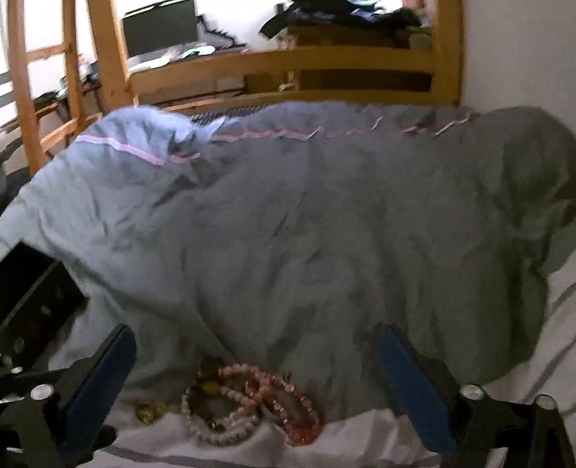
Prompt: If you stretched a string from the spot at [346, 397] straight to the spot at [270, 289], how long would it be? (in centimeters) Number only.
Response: 13.9

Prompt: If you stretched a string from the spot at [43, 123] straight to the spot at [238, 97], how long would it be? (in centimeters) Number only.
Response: 201.6

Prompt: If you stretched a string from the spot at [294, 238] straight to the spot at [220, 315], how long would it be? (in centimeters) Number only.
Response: 13.6

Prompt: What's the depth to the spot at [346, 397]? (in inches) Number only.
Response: 8.2

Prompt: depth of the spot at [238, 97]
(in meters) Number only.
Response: 0.883

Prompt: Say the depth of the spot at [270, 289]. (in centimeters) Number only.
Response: 31.1

